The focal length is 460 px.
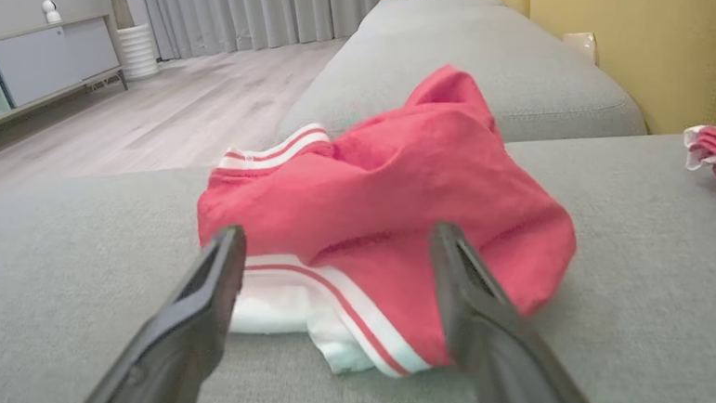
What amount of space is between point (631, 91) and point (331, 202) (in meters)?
0.691

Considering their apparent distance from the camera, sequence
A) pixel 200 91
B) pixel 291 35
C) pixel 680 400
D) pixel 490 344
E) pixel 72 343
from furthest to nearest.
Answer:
pixel 291 35, pixel 200 91, pixel 72 343, pixel 680 400, pixel 490 344

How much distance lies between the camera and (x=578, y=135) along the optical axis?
2.101 feet

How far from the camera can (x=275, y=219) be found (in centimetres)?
23.2

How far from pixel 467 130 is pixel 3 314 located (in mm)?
324

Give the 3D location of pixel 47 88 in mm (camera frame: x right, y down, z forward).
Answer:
(-1683, -614, 2361)

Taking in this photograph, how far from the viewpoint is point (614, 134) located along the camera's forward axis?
0.645 metres

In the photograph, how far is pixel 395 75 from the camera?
80.4cm

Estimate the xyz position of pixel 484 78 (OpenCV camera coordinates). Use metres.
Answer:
(0.200, -0.196, 0.737)

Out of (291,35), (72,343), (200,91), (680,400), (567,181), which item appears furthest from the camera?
(291,35)

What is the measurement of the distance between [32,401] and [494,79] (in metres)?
0.695

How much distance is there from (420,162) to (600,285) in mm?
128

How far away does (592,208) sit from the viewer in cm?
31.8

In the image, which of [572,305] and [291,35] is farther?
[291,35]

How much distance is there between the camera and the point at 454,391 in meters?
0.206

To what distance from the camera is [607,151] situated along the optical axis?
1.330 feet

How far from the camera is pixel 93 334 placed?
265 mm

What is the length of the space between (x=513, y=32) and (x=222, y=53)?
136.62 inches

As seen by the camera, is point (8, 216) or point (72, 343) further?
point (8, 216)

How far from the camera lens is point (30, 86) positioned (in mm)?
2251

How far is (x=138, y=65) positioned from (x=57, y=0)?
2.081 ft

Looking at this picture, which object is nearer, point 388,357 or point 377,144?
point 388,357

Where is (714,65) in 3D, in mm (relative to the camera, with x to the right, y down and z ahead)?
(420, -161, 550)
